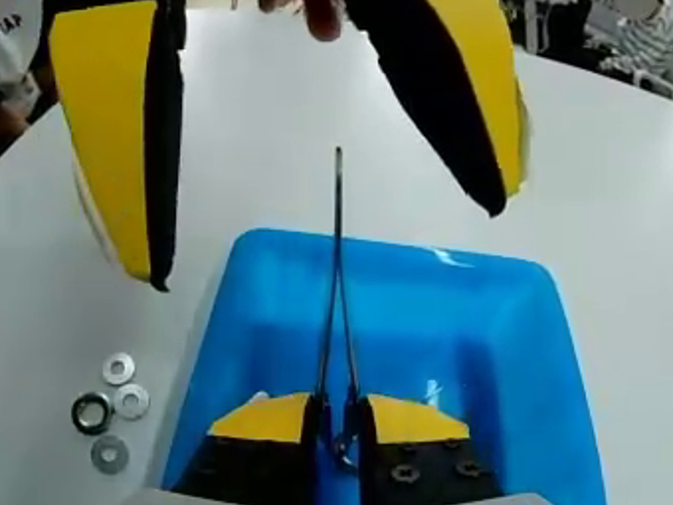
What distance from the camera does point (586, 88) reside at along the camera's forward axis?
0.480 metres

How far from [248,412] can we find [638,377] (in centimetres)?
20.2

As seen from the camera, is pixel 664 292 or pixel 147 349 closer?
pixel 147 349

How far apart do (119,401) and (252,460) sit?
104 mm

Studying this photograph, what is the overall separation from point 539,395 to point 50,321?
214mm

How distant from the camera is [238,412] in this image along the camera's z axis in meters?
0.097

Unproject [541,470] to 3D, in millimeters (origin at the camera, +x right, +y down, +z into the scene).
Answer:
(70, 78, 119)

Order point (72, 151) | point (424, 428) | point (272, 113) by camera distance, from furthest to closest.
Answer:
1. point (272, 113)
2. point (72, 151)
3. point (424, 428)

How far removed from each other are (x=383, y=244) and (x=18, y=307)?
0.182m

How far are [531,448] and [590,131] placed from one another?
1.235ft

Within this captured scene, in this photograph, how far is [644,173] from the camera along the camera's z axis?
33.1 cm

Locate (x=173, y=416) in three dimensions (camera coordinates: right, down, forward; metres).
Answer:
(-0.064, 0.067, 0.150)

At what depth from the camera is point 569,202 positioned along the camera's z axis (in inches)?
10.92

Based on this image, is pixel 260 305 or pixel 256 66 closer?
pixel 260 305

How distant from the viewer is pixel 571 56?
1.798 meters

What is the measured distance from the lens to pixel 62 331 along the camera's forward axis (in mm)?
165

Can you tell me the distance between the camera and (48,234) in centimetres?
20.3

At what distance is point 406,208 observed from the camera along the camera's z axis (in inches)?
9.92

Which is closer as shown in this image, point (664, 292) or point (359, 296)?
point (359, 296)

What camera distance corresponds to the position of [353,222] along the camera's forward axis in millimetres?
239

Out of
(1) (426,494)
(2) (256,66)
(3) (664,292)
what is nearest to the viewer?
(1) (426,494)

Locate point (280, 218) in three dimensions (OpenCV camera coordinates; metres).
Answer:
(-0.032, -0.019, 0.235)

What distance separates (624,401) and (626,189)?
0.220 meters
